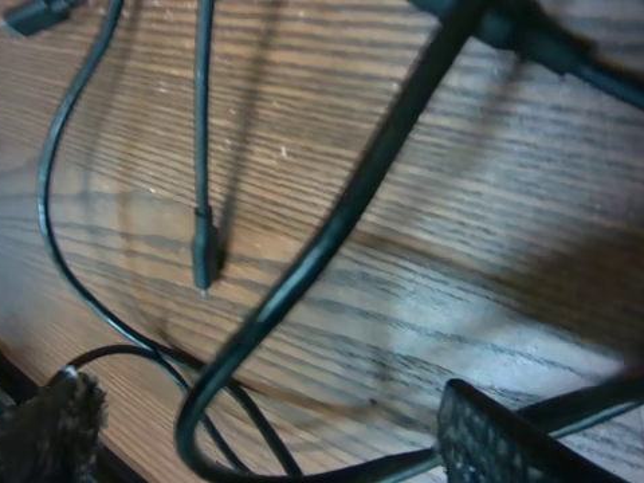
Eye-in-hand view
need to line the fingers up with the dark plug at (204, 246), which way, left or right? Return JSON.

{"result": "left"}

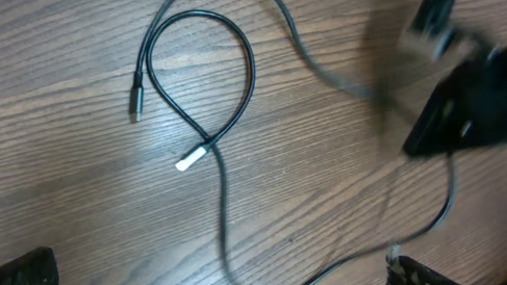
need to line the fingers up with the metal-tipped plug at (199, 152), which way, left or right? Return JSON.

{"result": "left"}

